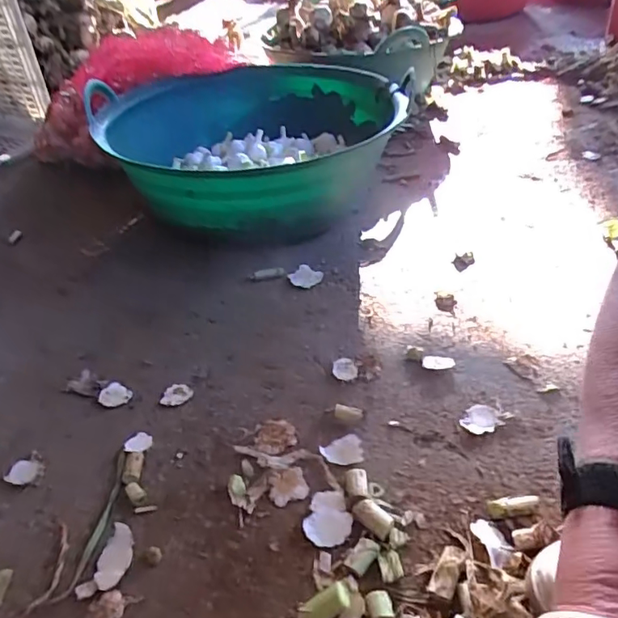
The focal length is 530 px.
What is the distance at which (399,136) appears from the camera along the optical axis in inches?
47.03

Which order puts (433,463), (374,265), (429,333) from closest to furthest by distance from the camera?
(433,463)
(429,333)
(374,265)

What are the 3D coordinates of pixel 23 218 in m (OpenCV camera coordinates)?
(-0.547, -0.173, 1.011)

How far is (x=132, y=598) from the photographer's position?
1.470ft

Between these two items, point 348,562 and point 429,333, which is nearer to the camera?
point 348,562

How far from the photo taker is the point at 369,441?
0.565 metres

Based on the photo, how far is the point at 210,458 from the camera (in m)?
0.559

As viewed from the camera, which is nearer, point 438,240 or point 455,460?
point 455,460

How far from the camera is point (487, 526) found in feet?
1.557

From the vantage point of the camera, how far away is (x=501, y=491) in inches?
20.25

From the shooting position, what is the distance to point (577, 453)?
0.825ft

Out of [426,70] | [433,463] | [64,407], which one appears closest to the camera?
[433,463]

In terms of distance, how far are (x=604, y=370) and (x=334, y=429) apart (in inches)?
13.88

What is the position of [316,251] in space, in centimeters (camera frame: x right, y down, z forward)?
(1.3, -9.7, 90.2)

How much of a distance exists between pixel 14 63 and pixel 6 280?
2.412 ft

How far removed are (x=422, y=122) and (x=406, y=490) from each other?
1.056 m

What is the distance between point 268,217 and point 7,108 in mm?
1015

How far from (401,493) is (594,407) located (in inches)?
11.45

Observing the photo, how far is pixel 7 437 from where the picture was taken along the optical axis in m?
0.594

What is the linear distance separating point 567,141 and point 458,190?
377 mm

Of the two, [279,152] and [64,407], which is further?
[279,152]

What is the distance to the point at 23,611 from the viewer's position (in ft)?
1.473

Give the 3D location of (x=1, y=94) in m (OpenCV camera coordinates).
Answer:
(-0.806, -0.562, 1.383)
